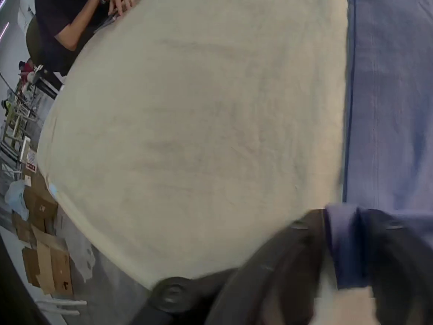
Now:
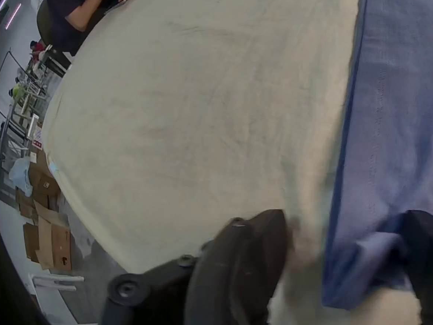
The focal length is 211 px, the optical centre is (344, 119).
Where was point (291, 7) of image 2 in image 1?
[285, 22]
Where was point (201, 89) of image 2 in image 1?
[207, 103]
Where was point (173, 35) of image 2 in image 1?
[171, 52]
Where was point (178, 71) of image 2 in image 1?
[180, 87]
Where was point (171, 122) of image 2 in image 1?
[180, 136]
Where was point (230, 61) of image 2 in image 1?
[232, 75]
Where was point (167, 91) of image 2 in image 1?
[172, 106]
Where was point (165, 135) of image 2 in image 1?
[174, 149]
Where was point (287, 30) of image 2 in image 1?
[284, 44]
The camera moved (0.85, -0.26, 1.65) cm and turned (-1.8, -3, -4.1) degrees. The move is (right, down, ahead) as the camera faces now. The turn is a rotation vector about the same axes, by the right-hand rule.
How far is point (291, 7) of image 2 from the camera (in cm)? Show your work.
Same point in image 1: (285, 22)
Lens distortion: too large to triangulate
Depth ≈ 19.0 cm
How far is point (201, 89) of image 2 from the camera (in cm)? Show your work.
Same point in image 1: (207, 103)
Lens distortion: too large to triangulate
Depth ≈ 15.0 cm
